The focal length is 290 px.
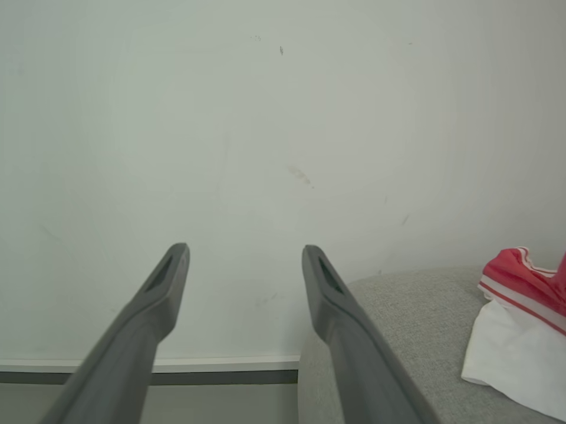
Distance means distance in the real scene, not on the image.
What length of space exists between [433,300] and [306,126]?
10.48 inches

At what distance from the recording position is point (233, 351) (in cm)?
54.9

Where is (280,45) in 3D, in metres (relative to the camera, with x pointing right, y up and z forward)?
(-0.005, 0.211, 0.378)

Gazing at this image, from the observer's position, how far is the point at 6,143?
381 millimetres

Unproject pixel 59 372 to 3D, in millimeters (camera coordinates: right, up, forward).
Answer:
(-479, -344, 525)

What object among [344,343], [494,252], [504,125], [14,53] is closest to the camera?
[344,343]

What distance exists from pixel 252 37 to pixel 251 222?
0.823ft

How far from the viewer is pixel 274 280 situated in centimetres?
49.7

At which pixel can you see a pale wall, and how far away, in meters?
(168, 118), 0.393 meters

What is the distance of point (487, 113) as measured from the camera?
427 mm

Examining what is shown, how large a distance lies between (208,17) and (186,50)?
0.152 ft

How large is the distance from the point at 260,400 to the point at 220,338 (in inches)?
6.02

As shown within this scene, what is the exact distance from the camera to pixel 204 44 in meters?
0.369

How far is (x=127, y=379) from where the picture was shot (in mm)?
57

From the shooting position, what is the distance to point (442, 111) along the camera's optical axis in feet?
1.385

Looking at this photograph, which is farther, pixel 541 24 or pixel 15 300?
pixel 15 300

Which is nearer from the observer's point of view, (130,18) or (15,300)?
(130,18)

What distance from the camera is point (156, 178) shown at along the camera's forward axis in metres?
0.419
